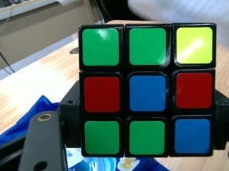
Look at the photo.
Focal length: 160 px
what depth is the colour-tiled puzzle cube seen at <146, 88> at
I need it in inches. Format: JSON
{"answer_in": 2.6}

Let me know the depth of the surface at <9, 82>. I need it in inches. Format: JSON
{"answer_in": 15.8}

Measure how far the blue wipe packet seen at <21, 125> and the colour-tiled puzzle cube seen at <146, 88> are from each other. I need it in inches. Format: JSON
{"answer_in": 8.5}

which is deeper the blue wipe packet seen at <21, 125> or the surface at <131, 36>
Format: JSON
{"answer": "blue wipe packet seen at <21, 125>"}

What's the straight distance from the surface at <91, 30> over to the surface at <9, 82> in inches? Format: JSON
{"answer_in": 16.5}

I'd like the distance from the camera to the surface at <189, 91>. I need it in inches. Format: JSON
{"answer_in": 2.6}

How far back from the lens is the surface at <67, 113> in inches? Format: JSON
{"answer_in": 2.8}

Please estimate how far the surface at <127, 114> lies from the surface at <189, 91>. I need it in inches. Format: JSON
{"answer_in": 1.1}

